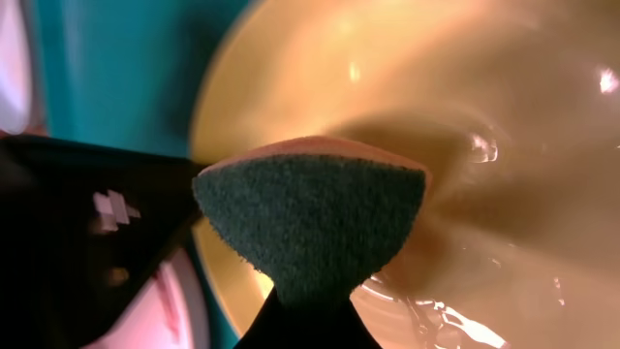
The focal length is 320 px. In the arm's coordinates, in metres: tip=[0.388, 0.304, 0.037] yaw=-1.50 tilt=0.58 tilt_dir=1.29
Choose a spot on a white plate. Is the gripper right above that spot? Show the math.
White plate: at (470, 82)
Where the gripper would land: (358, 239)
Error right in the image ~ 0.034 m
Error up in the image ~ 0.061 m
Image right, in the arm's axes = (cos(yaw), sin(yaw)) = (cos(-1.50), sin(-1.50)) = (0.071, -0.997)
Image up, in the arm's axes = (-sin(yaw), cos(yaw)) = (0.997, 0.071)
Move = error right * image right + error up * image up = 0.034 * (0.071, -0.997) + 0.061 * (0.997, 0.071) = (0.063, -0.030) m
Goal = tip + move = (0.388, 0.304) + (0.063, -0.030) = (0.451, 0.274) m
Length of the move = sqrt(0.063**2 + (-0.030)**2) = 0.070 m
Lined up (within 0.02 m)? 0.070 >= 0.02, so no
